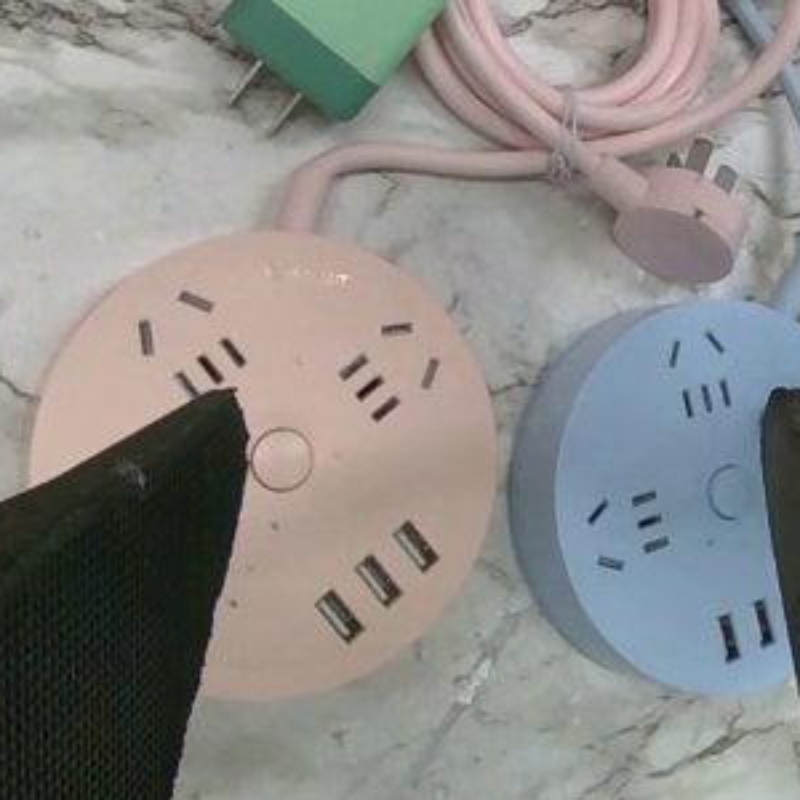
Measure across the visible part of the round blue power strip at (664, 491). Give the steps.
Actual size: about 9.9 cm
Edge pixels: (630, 671), (701, 302)
Apparent size = sqrt((701 - 630)^2 + (671 - 302)^2) = 376 px
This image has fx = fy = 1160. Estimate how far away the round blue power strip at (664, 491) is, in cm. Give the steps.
Depth = focal length * actual size / apparent size = 1160 * 9.9 / 376 = 30.5 cm
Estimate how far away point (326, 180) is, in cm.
29.9
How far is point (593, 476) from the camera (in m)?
0.299
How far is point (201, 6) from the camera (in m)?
0.302
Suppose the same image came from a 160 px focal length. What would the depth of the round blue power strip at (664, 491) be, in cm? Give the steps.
Depth = focal length * actual size / apparent size = 160 * 9.9 / 376 = 4.2 cm
